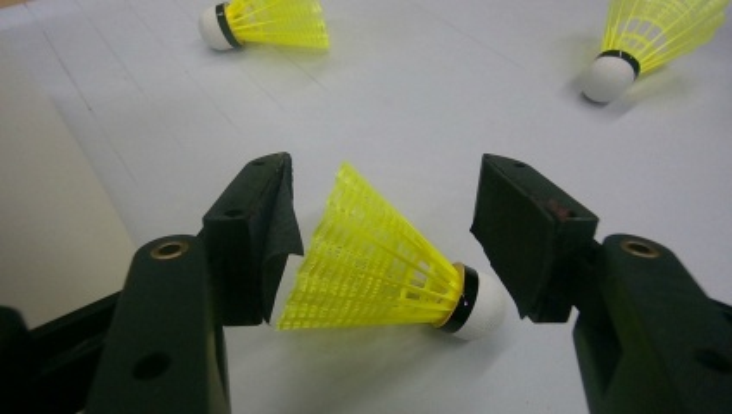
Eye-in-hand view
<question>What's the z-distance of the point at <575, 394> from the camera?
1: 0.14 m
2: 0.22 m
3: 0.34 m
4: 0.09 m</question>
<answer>1: 0.14 m</answer>
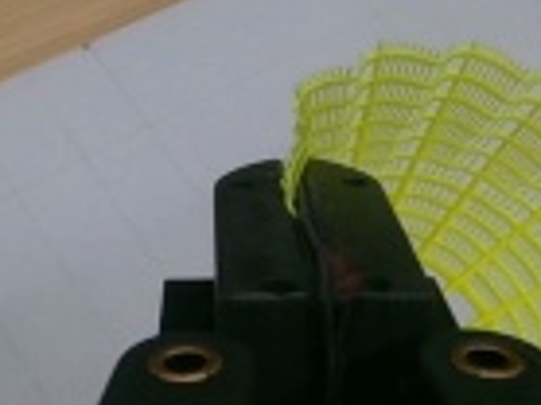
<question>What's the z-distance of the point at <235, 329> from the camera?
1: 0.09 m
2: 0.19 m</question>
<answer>1: 0.09 m</answer>
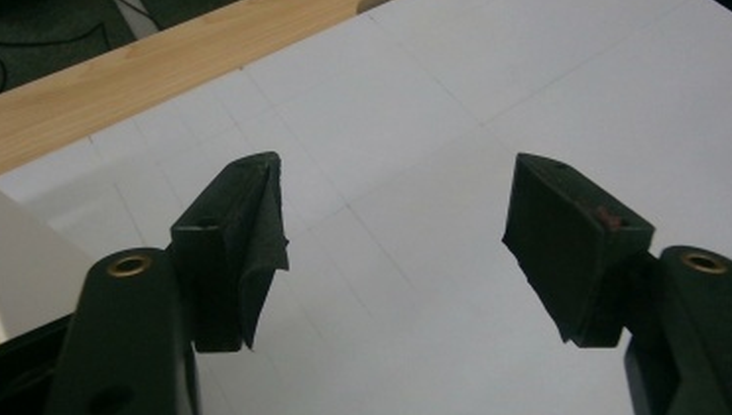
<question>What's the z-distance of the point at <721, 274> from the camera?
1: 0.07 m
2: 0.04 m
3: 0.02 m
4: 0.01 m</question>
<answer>1: 0.07 m</answer>
